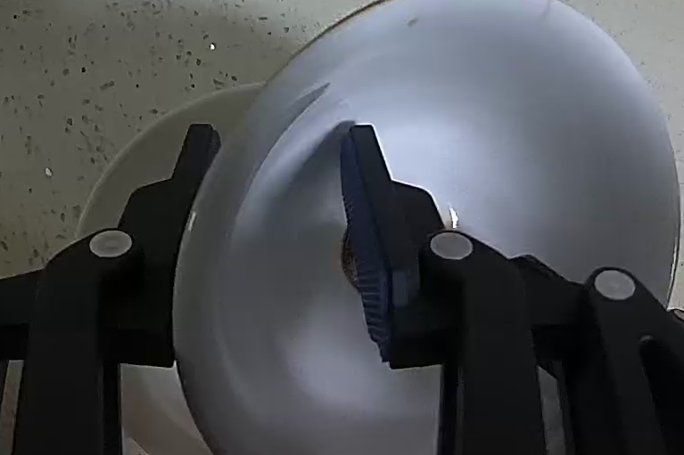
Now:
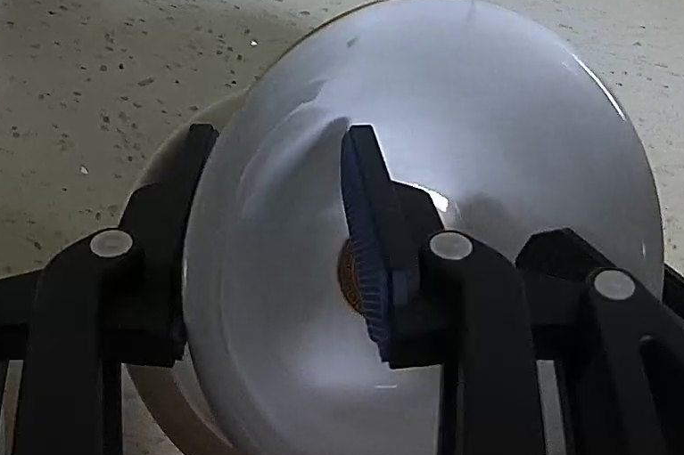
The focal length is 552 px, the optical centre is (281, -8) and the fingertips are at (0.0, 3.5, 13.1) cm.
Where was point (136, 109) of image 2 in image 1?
[99, 112]
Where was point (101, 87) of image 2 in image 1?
[64, 91]
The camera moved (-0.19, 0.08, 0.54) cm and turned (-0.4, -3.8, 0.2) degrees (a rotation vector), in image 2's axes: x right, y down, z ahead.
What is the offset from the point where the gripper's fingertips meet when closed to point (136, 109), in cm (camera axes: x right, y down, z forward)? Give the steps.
Match in image 1: (99, 112)
Lens distortion: small
Corrected for the turn = (99, 112) rotated by (0.4, 3.8, -0.2) degrees = (139, 106)
Parallax in x = 139 - 136 = 3 px, too small to triangulate
Depth ≈ 20.4 cm
Right of the camera ≈ -5.6 cm
Down from the camera ≈ 4.5 cm
Offset = (right, down, depth) - fingertips = (-5.6, 4.5, 20.4) - (0.0, 3.5, 13.1) = (-5.6, 1.0, 7.3) cm
If I closed now, would that point be between the fingertips? no
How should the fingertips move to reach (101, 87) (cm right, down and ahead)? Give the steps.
Match in image 1: (64, 91)
Lens distortion: too large to triangulate
Depth ≈ 20.8 cm
Right of the camera ≈ -7.1 cm
Down from the camera ≈ 3.8 cm
Offset = (right, down, depth) - fingertips = (-7.1, 3.8, 20.8) - (0.0, 3.5, 13.1) = (-7.1, 0.3, 7.7) cm
If I closed now, would that point be between the fingertips? no
